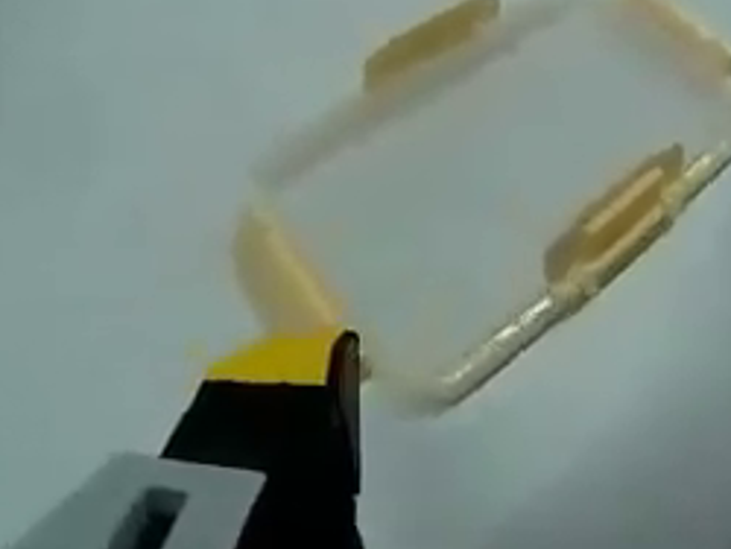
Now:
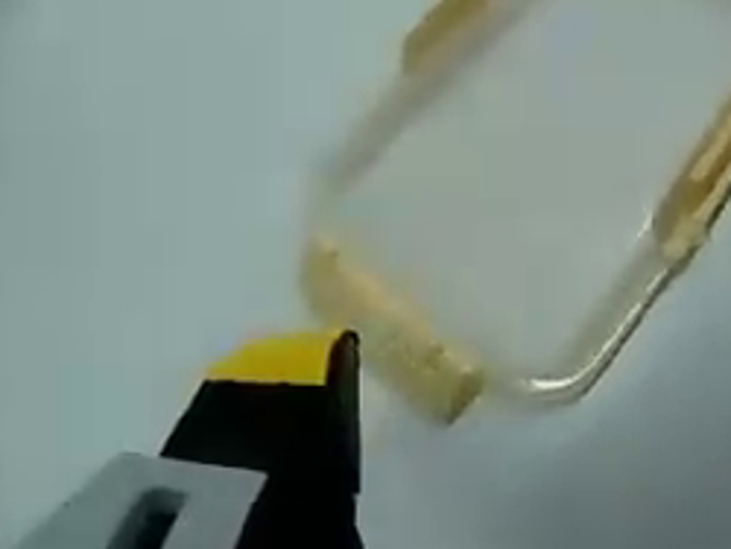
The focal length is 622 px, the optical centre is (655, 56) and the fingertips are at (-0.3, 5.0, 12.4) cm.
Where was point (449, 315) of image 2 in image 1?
[357, 308]
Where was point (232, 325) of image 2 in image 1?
[173, 289]
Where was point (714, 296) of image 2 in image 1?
[598, 345]
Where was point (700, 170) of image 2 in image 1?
[595, 226]
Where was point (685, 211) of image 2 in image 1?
[578, 261]
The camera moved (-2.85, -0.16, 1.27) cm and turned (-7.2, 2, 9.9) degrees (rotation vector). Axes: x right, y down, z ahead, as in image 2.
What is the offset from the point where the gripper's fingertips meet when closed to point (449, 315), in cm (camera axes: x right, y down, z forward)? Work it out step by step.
Match in image 1: (357, 308)
Lens distortion: too large to triangulate
Depth: about 15.9 cm
Right of the camera: about -5.9 cm
Down from the camera: about 7.4 cm
From the fingertips = (right, down, depth) - fingertips = (-5.9, 7.4, 15.9) - (-0.3, 5.0, 12.4) = (-5.6, 2.4, 3.5) cm
Would closing now pinch that exact spot? no
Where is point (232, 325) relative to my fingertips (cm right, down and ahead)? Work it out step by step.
Match in image 1: (173, 289)
Lens distortion: too large to triangulate
Depth: about 14.5 cm
Right of the camera: about -13.0 cm
Down from the camera: about 8.3 cm
From the fingertips = (right, down, depth) - fingertips = (-13.0, 8.3, 14.5) - (-0.3, 5.0, 12.4) = (-12.7, 3.3, 2.1) cm
Would closing now pinch that exact spot? no
